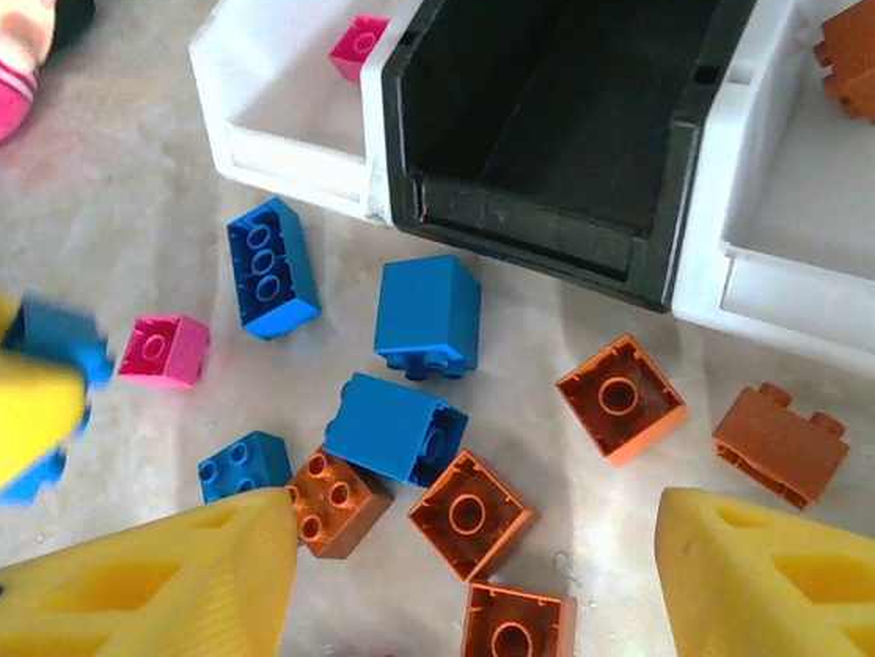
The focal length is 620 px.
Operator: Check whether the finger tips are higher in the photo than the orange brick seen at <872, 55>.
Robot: No
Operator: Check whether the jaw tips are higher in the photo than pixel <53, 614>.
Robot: Yes
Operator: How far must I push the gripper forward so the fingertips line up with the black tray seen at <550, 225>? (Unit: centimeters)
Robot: 14.2 centimeters
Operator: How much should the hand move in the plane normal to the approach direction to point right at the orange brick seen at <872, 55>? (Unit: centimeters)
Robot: Right by 13.7 centimeters and up by 5.2 centimeters
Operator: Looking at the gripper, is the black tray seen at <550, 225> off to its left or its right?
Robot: Right
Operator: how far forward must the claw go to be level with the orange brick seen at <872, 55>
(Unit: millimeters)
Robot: 154 millimeters
